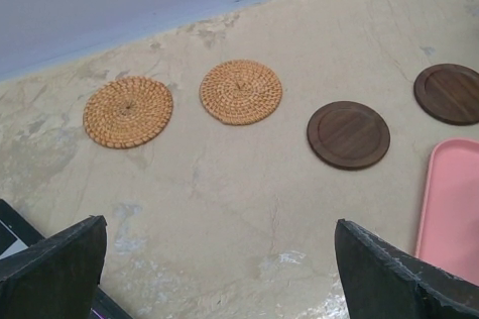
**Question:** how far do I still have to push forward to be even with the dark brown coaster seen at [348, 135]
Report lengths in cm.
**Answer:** ~22.9 centimetres

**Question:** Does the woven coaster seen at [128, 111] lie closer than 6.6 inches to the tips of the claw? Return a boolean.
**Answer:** False

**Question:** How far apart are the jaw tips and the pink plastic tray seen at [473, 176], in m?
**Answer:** ~0.356 metres

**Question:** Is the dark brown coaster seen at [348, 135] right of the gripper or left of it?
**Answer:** Right

